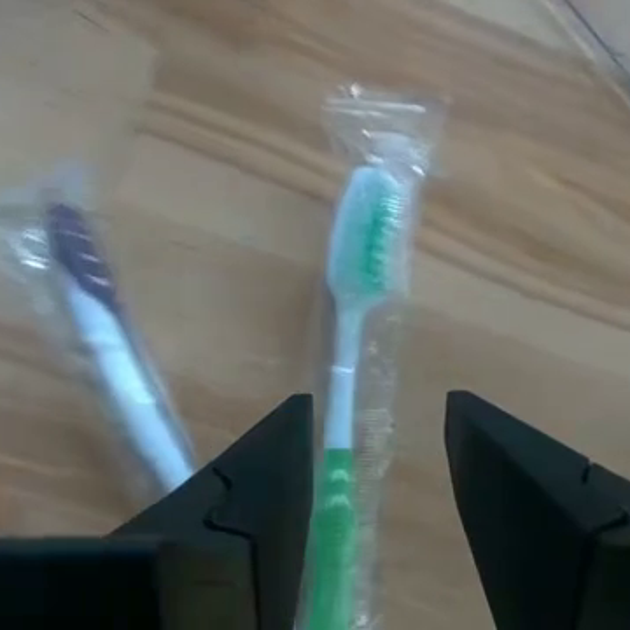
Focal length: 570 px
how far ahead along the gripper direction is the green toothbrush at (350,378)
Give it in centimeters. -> 2.6 cm from the fingertips.
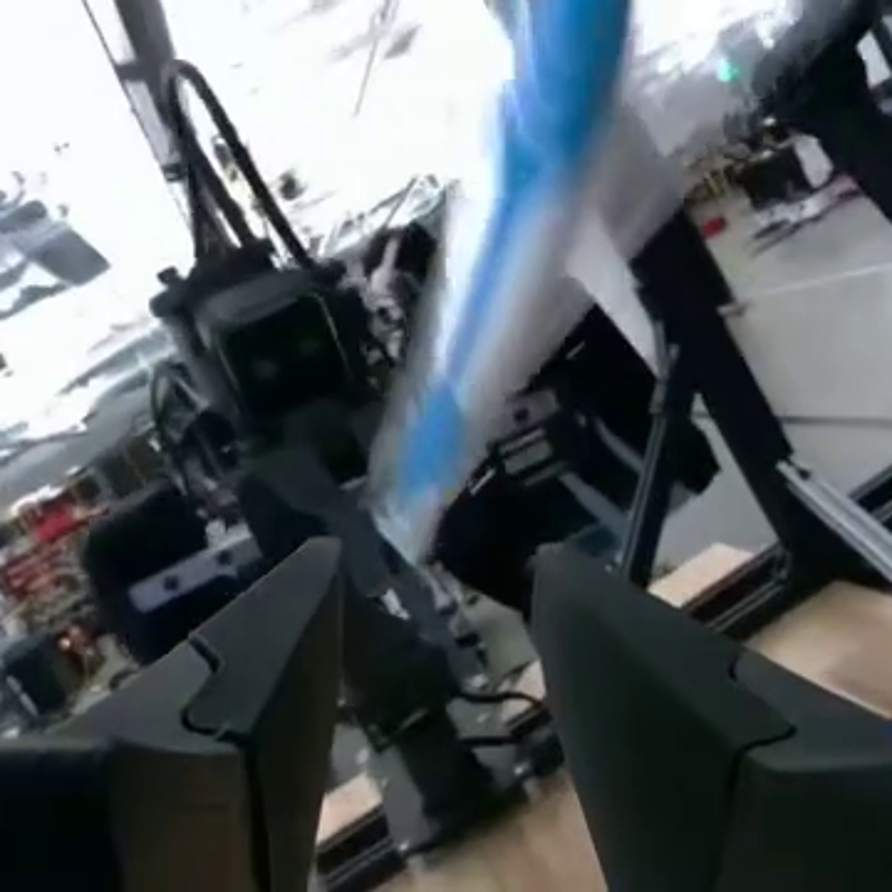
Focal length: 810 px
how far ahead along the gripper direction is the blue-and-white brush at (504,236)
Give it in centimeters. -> 2.1 cm from the fingertips.
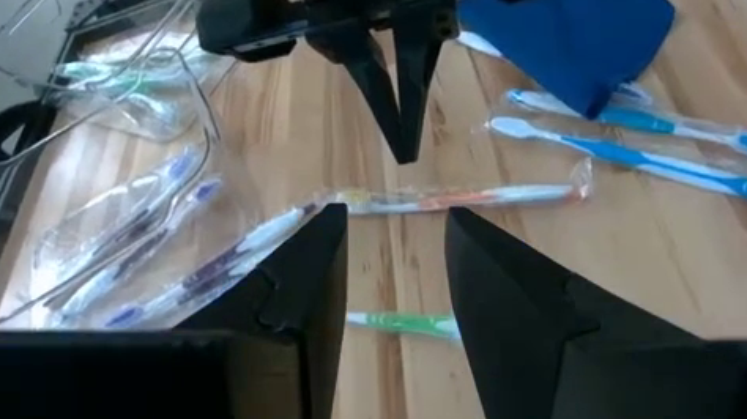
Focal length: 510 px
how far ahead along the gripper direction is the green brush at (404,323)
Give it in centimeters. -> 18.5 cm from the fingertips.
